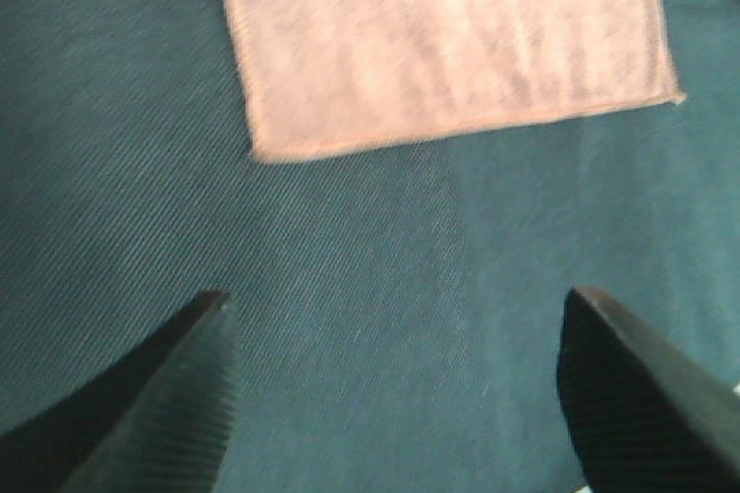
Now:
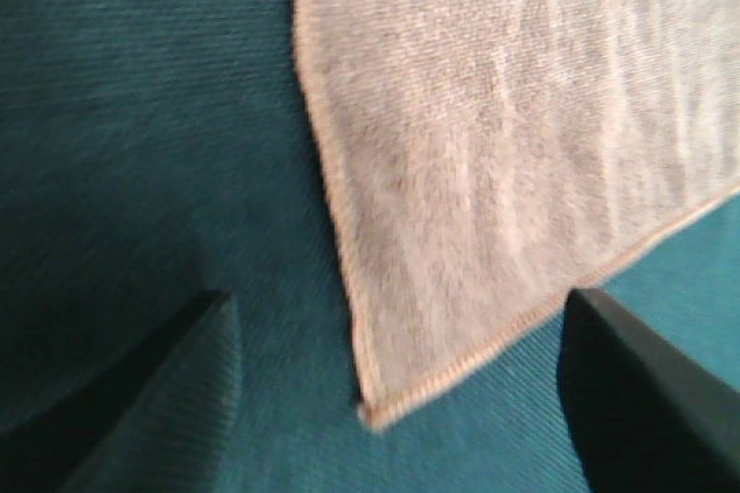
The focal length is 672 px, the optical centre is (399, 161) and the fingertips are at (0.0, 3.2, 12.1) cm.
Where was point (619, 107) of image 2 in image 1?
[459, 24]
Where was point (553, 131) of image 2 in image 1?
[401, 26]
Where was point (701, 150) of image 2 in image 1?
[547, 74]
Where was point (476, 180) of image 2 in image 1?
[337, 40]
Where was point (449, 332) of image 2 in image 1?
[318, 126]
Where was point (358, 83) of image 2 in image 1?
out of view
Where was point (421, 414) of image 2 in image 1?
[296, 167]
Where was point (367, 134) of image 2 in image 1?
out of view
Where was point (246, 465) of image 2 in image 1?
[179, 161]
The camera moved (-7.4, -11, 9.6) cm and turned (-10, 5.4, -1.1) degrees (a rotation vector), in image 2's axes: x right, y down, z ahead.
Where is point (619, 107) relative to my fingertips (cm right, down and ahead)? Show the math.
In image 1: (459, 24)
Lens distortion: small
With the camera's turn undone = (459, 24) rotated by (10, -5.4, 1.1) degrees = (401, -103)
Shift in x = 401 - 619 = -218 px
Pixels from centre = 401 - 399 = 2 px
Depth = (focal length * move right - pixels from centre * move ahead) / shift = (672 * (-7.4) - 2 * 9.6) / (-218) = (-4972.8 - 19.2) / (-218) = -4992 / (-218) = 22.9 cm
Right of the camera = (x - centre x) * depth / focal length = (619 - 399) * 22.9 / 672 = 7.5 cm
Down from the camera = (y - centre y) * depth / focal length = (107 - 161) * 22.9 / 672 = -1.8 cm
Offset = (right, down, depth) - fingertips = (7.5, -1.8, 22.9) - (0.0, 3.2, 12.1) = (7.5, -5.0, 10.8) cm
Between the fingers? no
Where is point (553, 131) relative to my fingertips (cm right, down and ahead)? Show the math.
In image 1: (401, 26)
Lens distortion: small
With the camera's turn undone = (401, 26) rotated by (10, -5.4, 1.1) degrees = (340, -103)
Shift in y = -103 - 131 = -234 px
Pixels from centre = -103 - 161 = -264 px
Depth = (focal length * move down - pixels from centre * move ahead) / shift = (672 * (-11) - (-264) * 9.6) / (-234) = (-7392 - (-2534.4)) / (-234) = -4857.6 / (-234) = 20.8 cm
Right of the camera = (x - centre x) * depth / focal length = (553 - 399) * 20.8 / 672 = 4.8 cm
Down from the camera = (y - centre y) * depth / focal length = (131 - 161) * 20.8 / 672 = -0.9 cm
Offset = (right, down, depth) - fingertips = (4.8, -0.9, 20.8) - (0.0, 3.2, 12.1) = (4.8, -4.1, 8.7) cm
Between the fingers? no
